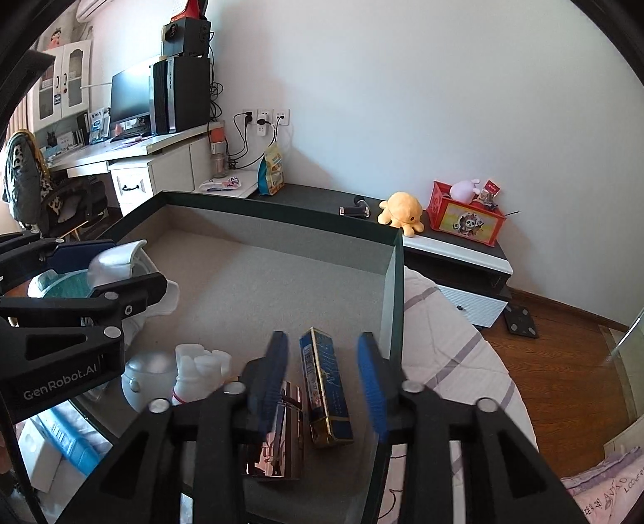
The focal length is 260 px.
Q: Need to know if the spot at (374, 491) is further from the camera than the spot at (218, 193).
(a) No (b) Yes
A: (a)
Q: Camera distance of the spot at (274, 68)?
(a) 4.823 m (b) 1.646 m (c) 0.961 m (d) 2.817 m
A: (c)
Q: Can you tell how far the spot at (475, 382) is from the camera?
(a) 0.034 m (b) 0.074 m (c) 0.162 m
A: (c)
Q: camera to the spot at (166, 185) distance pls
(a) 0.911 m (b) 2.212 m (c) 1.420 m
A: (a)
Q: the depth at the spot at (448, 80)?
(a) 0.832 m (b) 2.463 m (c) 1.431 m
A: (a)
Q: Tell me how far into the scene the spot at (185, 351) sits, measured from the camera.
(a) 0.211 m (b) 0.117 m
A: (b)
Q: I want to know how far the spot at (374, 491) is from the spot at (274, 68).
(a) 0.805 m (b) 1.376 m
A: (b)
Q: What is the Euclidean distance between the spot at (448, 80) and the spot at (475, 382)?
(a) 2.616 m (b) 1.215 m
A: (b)
